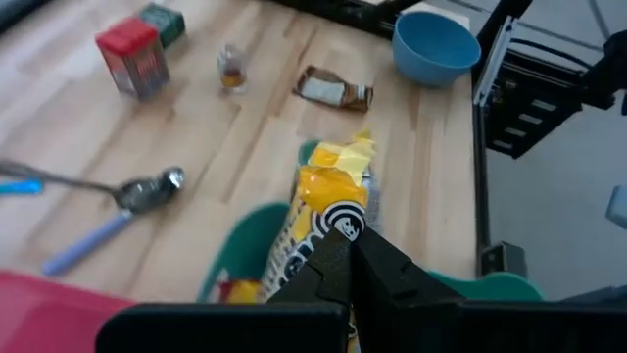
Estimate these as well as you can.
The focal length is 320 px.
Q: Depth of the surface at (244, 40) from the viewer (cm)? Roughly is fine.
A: 54 cm
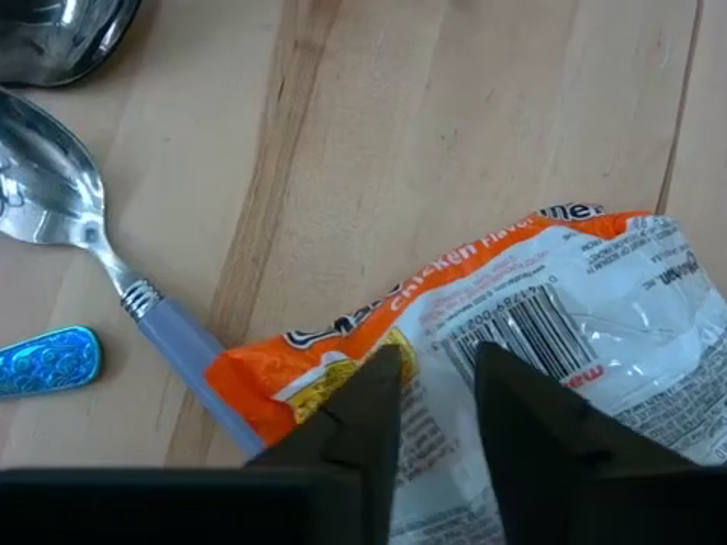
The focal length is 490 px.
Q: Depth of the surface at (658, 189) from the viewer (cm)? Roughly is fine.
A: 16 cm
